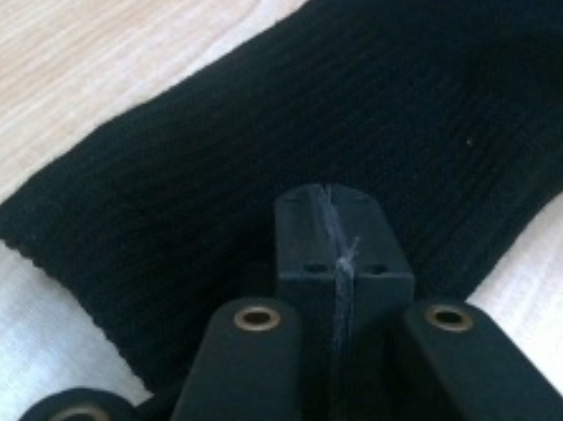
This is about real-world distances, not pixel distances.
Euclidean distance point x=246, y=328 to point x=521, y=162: 2.9 inches
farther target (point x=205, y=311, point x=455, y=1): Point x=455, y=1
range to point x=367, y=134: 4.6 inches
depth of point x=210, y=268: 3.8 inches
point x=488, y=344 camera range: 2.6 inches
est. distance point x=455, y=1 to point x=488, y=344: 4.4 inches
